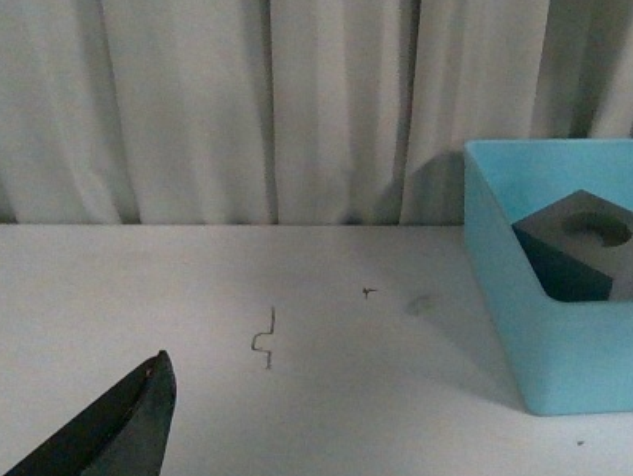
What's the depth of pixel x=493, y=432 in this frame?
411 mm
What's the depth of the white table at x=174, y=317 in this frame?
520 mm
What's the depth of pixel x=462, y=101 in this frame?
537 mm
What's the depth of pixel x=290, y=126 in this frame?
561 mm
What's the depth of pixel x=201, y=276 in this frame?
566 mm
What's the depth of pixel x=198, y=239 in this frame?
616 mm
